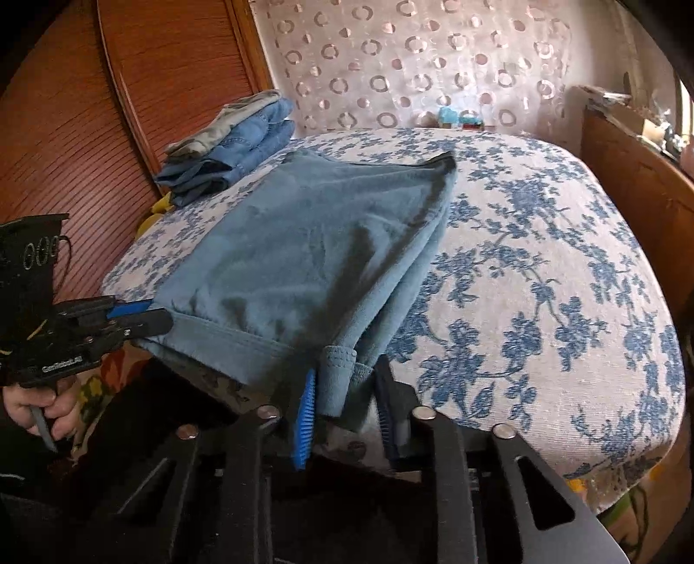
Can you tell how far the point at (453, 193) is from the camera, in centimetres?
25.0

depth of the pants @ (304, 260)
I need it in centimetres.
20.5

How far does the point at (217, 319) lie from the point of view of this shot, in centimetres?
17.7

